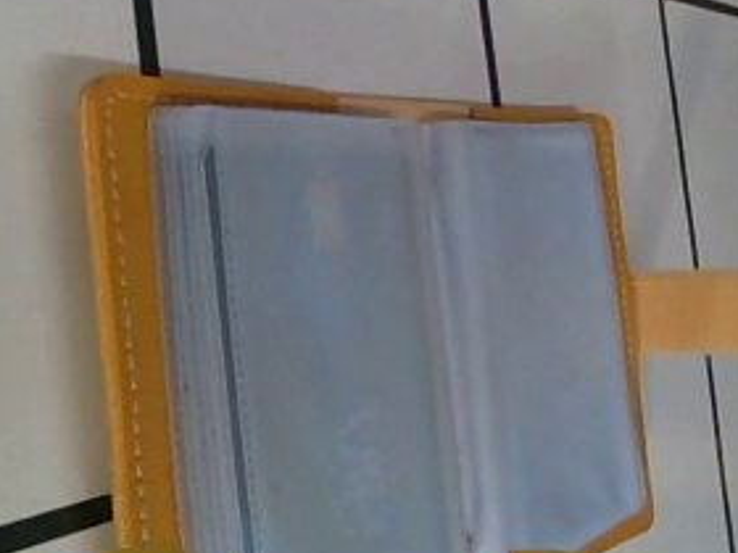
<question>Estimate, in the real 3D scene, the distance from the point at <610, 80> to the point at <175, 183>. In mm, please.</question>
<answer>My estimate is 168mm.</answer>
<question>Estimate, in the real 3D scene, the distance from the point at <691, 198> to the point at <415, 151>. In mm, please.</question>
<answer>My estimate is 151mm.</answer>
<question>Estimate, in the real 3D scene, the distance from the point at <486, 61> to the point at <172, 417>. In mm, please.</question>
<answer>My estimate is 124mm.</answer>
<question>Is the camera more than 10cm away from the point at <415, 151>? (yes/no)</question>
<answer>Yes.</answer>
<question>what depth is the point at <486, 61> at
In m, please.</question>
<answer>Somewhere near 0.235m.</answer>
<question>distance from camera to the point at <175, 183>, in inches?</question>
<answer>Maybe 5.9in.</answer>
